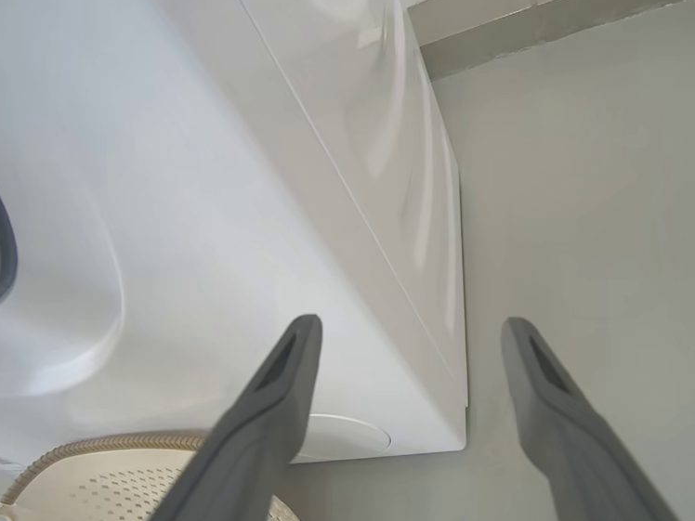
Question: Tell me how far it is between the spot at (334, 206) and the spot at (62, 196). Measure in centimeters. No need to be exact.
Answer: Approximately 13 centimeters

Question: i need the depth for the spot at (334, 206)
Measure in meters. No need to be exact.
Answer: Approximately 0.23 meters

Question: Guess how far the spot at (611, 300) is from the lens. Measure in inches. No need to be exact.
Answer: Approximately 17 inches

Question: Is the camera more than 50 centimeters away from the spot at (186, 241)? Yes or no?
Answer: No

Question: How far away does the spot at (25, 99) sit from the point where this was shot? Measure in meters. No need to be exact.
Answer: Approximately 0.18 meters

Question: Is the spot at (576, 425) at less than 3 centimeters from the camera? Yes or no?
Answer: No

